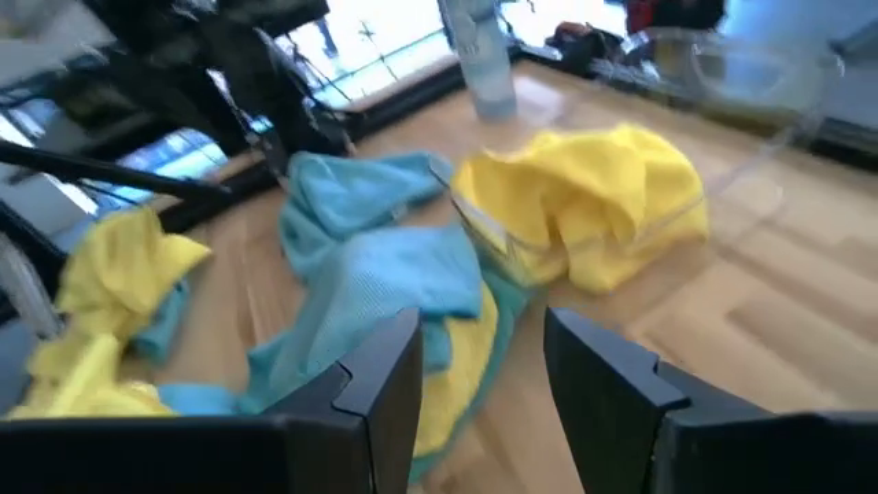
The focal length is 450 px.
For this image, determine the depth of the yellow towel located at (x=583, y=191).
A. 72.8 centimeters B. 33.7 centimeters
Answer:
B
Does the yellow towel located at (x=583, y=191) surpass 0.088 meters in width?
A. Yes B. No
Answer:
A
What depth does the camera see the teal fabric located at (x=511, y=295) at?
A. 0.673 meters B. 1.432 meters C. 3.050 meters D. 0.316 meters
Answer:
D
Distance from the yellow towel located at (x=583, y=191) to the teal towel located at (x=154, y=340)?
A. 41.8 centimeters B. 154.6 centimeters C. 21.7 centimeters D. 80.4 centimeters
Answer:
A
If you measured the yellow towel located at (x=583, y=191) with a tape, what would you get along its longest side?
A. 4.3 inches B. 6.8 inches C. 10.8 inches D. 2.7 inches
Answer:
B
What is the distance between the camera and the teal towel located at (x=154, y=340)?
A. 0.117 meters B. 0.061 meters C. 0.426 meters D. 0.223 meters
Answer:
C
